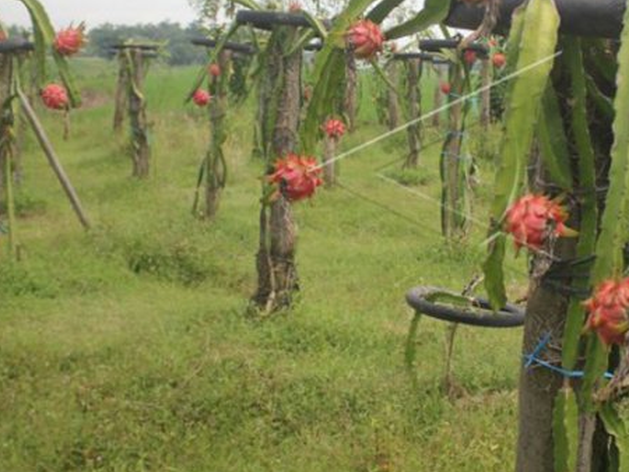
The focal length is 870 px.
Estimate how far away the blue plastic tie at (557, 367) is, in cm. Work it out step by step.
Opposite edges: (527, 352), (612, 376)
True size ≈ 21.0 cm
Size in pixels = √((612 − 527)² + (376 − 352)²) = 88 px
Depth = focal length × true size / size in pixels = 870 × 21.0 / 88 = 207.6 cm
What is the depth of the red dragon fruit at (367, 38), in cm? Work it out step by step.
Opposite edges: (365, 19), (365, 58)
True size ≈ 8.4 cm
Size in pixels = 58 − 19 = 39 px
Depth = focal length × true size / size in pixels = 870 × 8.4 / 39 = 187.4 cm
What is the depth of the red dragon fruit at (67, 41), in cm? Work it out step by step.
Opposite edges: (53, 40), (86, 40)
True size ≈ 19.6 cm
Size in pixels = 86 − 53 = 33 px
Depth = focal length × true size / size in pixels = 870 × 19.6 / 33 = 516.7 cm
